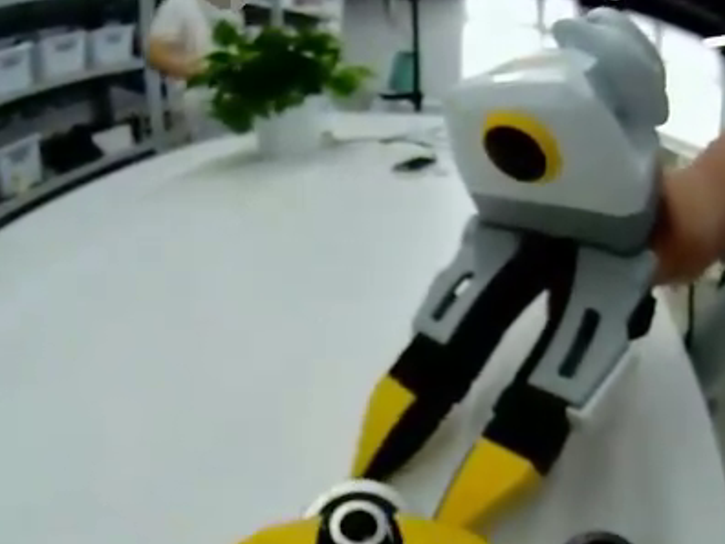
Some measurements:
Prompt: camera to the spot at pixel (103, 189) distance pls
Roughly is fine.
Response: 0.74 metres from the camera.

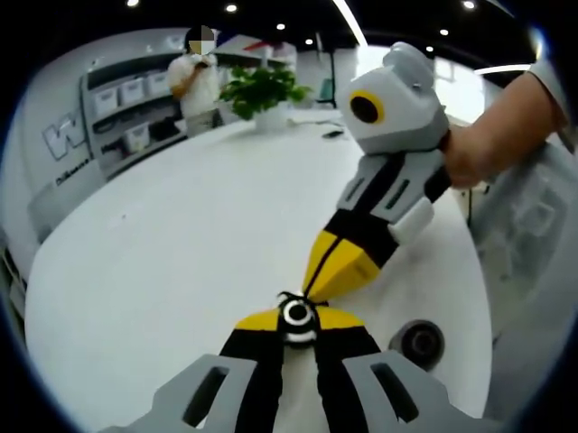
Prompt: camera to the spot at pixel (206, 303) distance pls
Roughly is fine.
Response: 0.15 metres from the camera.

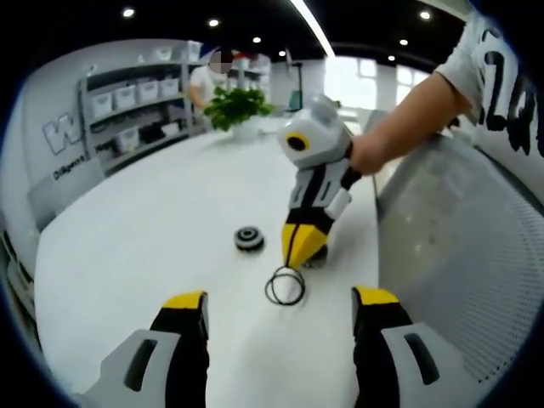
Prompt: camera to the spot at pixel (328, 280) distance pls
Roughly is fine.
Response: 0.20 metres from the camera.

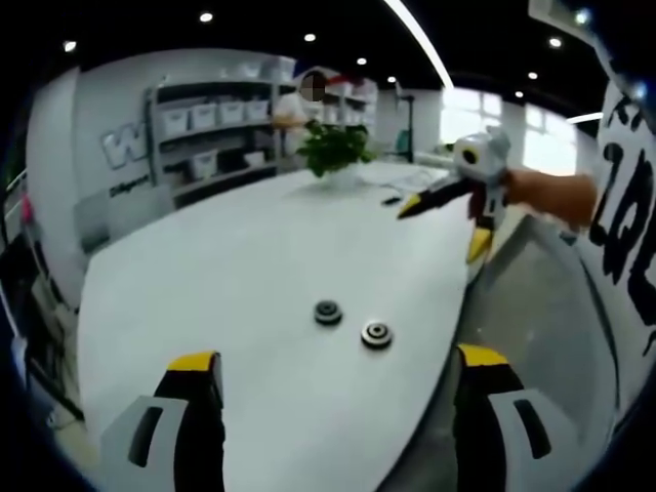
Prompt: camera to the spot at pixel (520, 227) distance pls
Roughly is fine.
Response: 0.28 metres from the camera.

